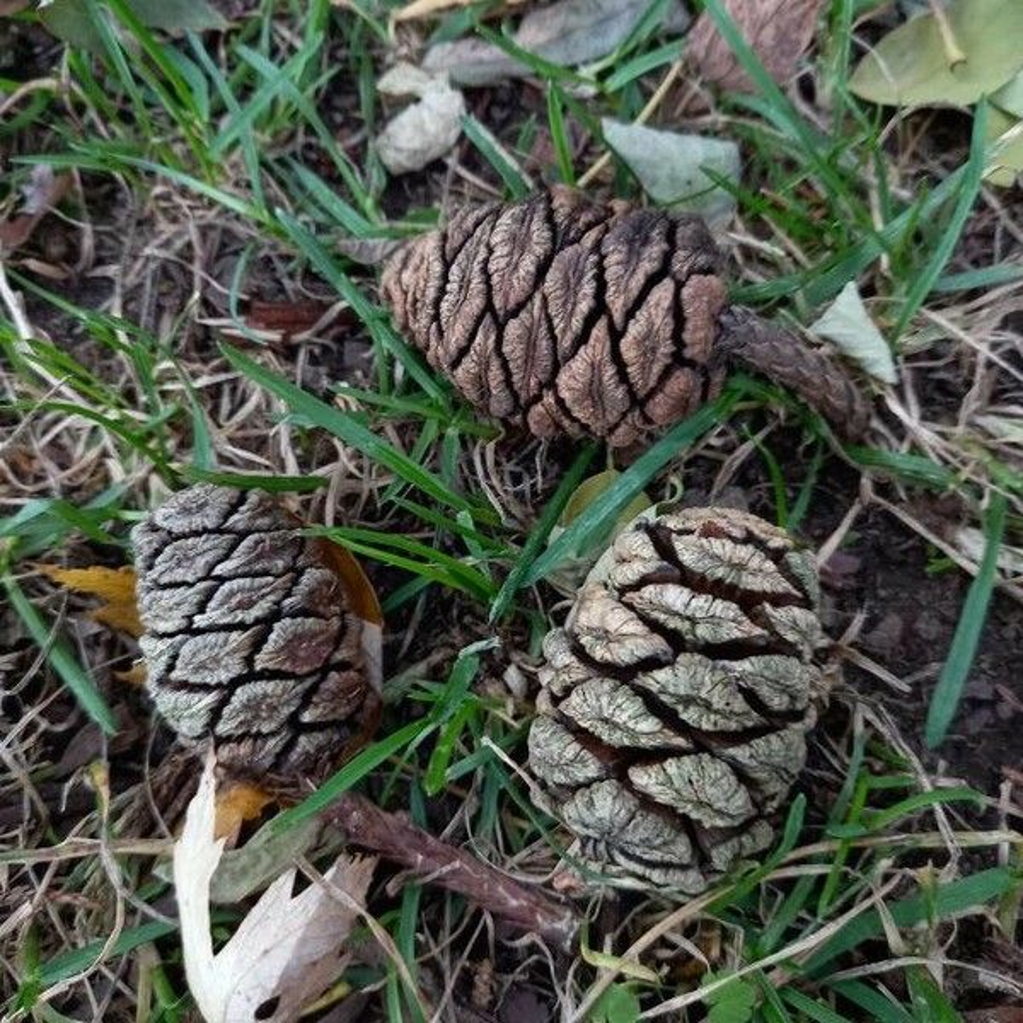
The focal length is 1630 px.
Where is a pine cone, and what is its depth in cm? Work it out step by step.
Position in the image: (590, 319)
Edge pixels: (386, 271), (866, 404)
Size in the image = sqrt((866 - 386)^2 + (404 - 271)^2) = 498 px
Physical size: about 7.9 cm
Distance = focal length * physical size / size in the image = 1630 * 7.9 / 498 = 25.9 cm
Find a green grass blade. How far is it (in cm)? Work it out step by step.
Position in the image: (345, 428)
Edge pixels: (220, 348), (471, 510)
Size in the image = sqrt((471 - 220)^2 + (510 - 348)^2) = 299 px
Physical size: about 5.0 cm
Distance = focal length * physical size / size in the image = 1630 * 5.0 / 299 = 27.3 cm
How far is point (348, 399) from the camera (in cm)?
28.7
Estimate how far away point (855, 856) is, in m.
0.258
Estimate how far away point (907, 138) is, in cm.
28.6
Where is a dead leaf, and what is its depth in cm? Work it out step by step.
Position in the image: (362, 609)
Edge pixels: (340, 544), (382, 689)
Size in the image = sqrt((382 - 340)^2 + (689 - 544)^2) = 151 px
Physical size: about 2.5 cm
Distance = focal length * physical size / size in the image = 1630 * 2.5 / 151 = 27.0 cm
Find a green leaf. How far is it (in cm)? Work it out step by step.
Position in the image: (967, 626)
Edge pixels: (933, 745), (1005, 500)
Size in the image = sqrt((1005 - 933)^2 + (745 - 500)^2) = 255 px
Physical size: about 4.1 cm
Distance = focal length * physical size / size in the image = 1630 * 4.1 / 255 = 26.2 cm
